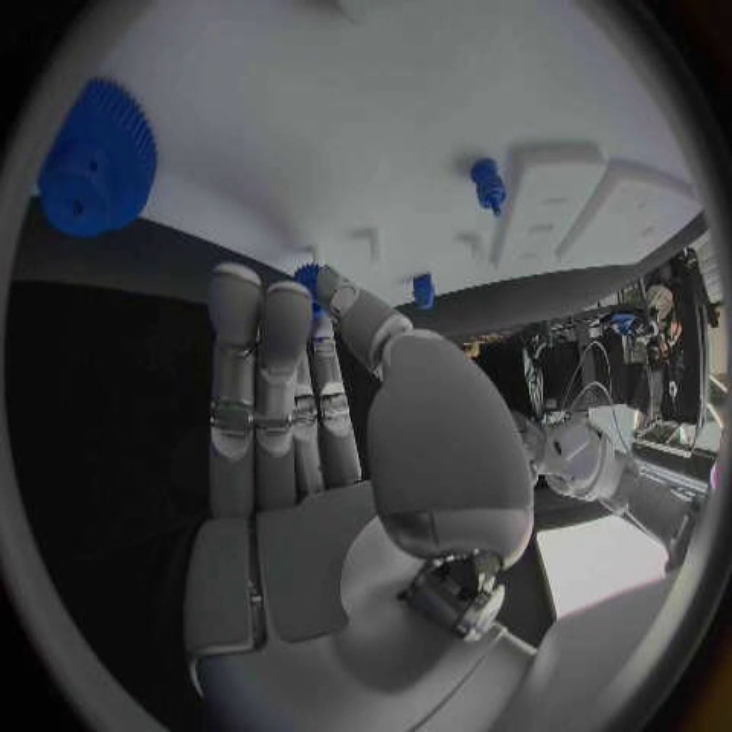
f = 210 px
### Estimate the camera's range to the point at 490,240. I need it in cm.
12.9 cm

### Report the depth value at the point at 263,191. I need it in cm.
7.7 cm

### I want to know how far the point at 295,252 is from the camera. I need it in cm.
12.9 cm

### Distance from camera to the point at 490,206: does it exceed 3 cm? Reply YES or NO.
YES

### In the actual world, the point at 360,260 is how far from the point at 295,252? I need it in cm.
5.1 cm

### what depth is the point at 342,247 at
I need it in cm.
13.3 cm

